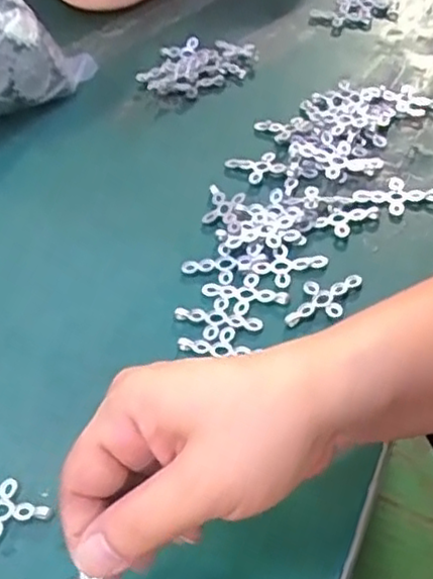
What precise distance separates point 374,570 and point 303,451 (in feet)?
2.56

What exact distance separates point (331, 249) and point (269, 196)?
0.06 metres

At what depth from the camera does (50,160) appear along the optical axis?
47.5 cm

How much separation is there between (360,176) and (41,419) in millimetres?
238

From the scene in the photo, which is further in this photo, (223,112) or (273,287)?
(223,112)

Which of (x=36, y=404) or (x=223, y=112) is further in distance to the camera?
(x=223, y=112)

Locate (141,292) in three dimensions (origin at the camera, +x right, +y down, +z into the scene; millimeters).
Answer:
(-43, 2, 394)

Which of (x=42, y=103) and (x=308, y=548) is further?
(x=42, y=103)

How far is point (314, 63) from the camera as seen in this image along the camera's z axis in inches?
19.81

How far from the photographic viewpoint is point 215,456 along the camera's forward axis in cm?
22.3

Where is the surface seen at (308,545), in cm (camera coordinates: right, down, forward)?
(4.0, 11.2, 28.9)

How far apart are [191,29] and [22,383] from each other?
12.50 inches

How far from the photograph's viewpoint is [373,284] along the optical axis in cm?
37.3

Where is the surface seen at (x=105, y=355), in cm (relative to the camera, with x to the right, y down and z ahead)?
(-6.0, 3.6, 37.3)

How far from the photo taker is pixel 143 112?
501 millimetres

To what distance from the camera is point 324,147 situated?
439mm

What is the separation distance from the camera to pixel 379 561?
3.002 ft

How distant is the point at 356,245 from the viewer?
0.39m

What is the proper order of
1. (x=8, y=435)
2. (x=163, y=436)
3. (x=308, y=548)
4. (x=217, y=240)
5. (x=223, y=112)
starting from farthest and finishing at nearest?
(x=223, y=112) > (x=217, y=240) > (x=8, y=435) > (x=308, y=548) > (x=163, y=436)

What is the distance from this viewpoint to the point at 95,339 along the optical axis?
0.38m

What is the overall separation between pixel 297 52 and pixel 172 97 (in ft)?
0.33

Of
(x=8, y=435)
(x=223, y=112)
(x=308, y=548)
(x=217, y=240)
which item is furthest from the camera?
(x=223, y=112)

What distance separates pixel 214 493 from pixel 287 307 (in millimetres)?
164
